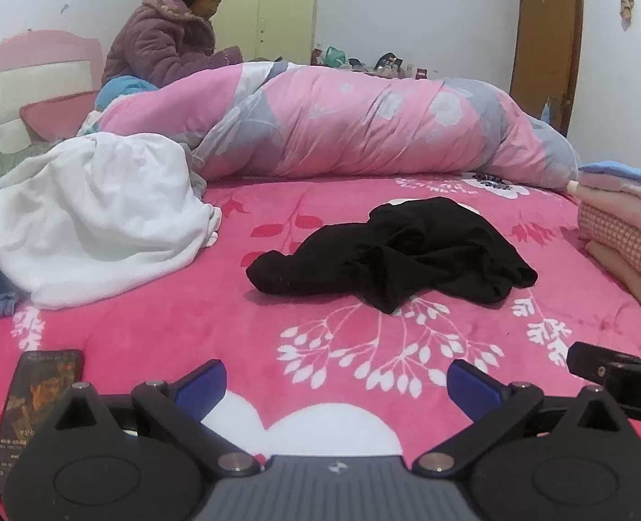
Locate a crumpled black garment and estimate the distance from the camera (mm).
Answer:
(397, 253), 356 mm

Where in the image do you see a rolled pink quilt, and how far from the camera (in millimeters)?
[356,122], 662 millimeters

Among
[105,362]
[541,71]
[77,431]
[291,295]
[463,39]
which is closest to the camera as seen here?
[77,431]

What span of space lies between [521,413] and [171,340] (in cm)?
28.9

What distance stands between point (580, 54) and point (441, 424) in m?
2.357

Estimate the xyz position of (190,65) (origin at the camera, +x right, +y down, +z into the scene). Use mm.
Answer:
(-348, -519, 748)

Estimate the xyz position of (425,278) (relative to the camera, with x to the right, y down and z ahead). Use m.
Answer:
(0.118, 0.019, 0.369)

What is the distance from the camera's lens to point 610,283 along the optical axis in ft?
1.433

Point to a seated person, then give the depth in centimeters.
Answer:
(164,39), 70.6 centimeters

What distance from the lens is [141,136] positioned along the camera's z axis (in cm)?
49.6

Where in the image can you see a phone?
(37, 403)

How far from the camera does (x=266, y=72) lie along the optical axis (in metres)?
0.652

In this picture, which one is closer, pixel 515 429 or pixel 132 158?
pixel 515 429

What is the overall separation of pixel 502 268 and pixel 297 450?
337 millimetres

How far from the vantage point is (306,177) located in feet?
2.354

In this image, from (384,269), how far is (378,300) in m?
0.033

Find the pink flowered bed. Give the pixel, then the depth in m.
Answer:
(152, 317), 0.311 m

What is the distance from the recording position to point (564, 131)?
1648 millimetres

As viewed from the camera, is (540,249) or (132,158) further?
(540,249)

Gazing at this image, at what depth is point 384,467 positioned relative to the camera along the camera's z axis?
2.23 inches

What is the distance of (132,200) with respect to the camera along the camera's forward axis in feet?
1.293

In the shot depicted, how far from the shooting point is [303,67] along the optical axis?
719mm
